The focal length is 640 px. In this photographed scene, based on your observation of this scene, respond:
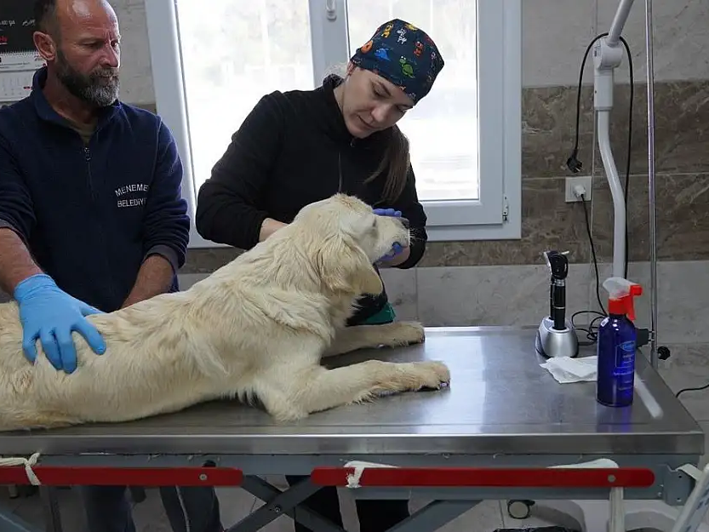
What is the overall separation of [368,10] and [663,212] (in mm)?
1504

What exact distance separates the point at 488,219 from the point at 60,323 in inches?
71.9

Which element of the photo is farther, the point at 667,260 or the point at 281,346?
the point at 667,260

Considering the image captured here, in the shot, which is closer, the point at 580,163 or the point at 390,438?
the point at 390,438

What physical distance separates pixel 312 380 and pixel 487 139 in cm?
160

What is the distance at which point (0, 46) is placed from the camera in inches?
109

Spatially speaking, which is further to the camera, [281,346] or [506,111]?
[506,111]

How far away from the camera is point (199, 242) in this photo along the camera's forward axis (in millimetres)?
2840

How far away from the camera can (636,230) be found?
274 cm

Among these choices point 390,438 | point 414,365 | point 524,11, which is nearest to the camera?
point 390,438

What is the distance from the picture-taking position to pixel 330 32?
104 inches

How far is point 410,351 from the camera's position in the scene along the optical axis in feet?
5.84

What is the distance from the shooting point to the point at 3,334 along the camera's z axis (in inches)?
57.1

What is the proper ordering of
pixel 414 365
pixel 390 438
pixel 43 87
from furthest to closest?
pixel 43 87, pixel 414 365, pixel 390 438

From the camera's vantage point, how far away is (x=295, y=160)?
1.86m

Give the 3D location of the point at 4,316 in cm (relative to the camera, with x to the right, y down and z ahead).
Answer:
(-80, 12, 150)

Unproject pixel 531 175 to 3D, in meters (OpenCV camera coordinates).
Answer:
(0.75, -0.38, 2.67)

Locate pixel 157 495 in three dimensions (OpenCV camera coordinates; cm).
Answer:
(-91, 106, 300)

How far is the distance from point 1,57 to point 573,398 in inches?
106

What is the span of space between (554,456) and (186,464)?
760mm

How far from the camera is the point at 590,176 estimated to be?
2.63 metres

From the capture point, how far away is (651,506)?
2417 millimetres

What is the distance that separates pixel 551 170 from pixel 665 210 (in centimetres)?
52
